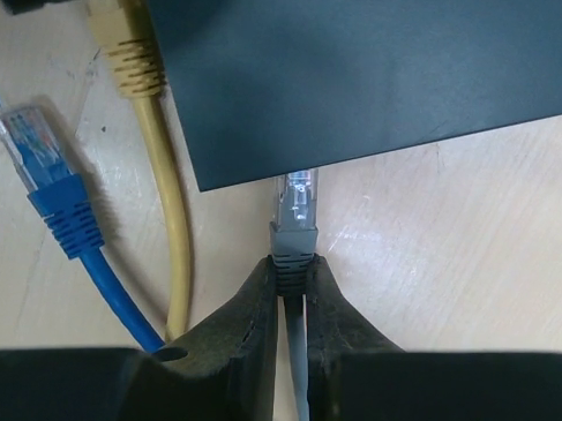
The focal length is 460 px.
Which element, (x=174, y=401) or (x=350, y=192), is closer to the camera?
(x=174, y=401)

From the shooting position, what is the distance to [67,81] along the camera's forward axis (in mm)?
131

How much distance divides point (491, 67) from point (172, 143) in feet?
0.295

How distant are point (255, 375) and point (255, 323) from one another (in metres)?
0.035

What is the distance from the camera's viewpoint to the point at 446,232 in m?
0.154

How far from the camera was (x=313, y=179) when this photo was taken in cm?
13.1

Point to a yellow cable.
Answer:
[172, 228]

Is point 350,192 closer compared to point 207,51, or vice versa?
point 207,51

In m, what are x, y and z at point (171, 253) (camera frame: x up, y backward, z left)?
(-0.013, -0.144, 0.034)

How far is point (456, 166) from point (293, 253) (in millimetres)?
61

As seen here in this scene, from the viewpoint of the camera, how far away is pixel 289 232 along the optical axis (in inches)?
5.28

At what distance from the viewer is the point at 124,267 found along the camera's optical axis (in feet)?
0.491

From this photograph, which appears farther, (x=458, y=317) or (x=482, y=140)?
(x=458, y=317)

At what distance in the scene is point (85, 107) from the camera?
5.27 inches

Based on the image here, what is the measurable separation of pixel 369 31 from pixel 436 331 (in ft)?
0.368

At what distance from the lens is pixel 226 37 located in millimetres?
107

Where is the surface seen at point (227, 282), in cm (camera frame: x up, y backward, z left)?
(-2.4, -15.4, 1.7)

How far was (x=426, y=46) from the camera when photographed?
0.109 metres

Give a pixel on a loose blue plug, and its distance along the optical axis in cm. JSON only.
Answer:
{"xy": [37, 153], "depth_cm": 12.5}
